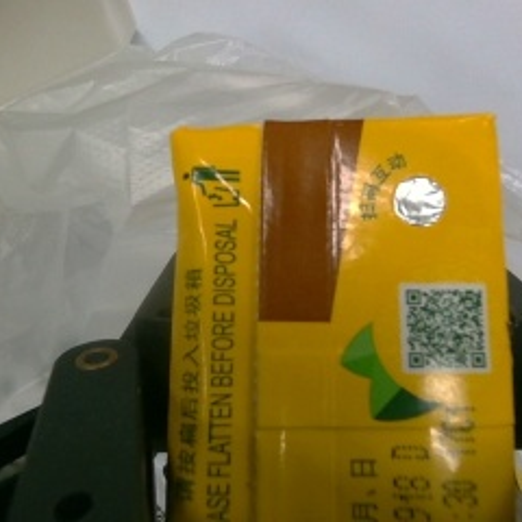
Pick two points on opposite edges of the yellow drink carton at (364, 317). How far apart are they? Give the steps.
Physical size ≈ 4.7 cm
Edge pixels: (172, 317), (507, 317)
Apparent size = 507 − 172 = 335 px
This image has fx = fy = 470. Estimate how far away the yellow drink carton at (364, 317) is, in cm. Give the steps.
Depth = focal length × physical size ÷ apparent size = 470 × 4.7 ÷ 335 = 6.6 cm
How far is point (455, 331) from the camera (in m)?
0.06
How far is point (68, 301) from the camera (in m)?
0.15
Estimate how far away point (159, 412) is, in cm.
7.5
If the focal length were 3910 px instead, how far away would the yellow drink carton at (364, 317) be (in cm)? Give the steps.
Depth = focal length × physical size ÷ apparent size = 3910 × 4.7 ÷ 335 = 54.9 cm
